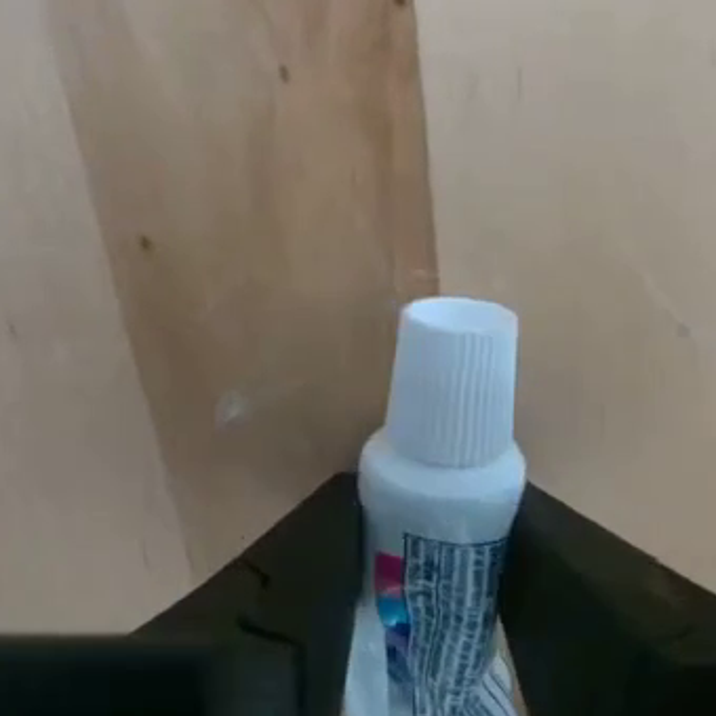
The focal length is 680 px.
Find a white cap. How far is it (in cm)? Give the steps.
Pixel: (451, 390)
Edges: (447, 466), (454, 298)
Size in the image = sqrt((454 - 447)**2 + (466 - 298)**2) = 168 px
Real size ~ 2.2 cm
Depth = focal length * real size / size in the image = 680 * 2.2 / 168 = 8.9 cm
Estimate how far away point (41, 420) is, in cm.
10.2
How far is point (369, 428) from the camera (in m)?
0.107
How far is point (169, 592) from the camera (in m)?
0.114
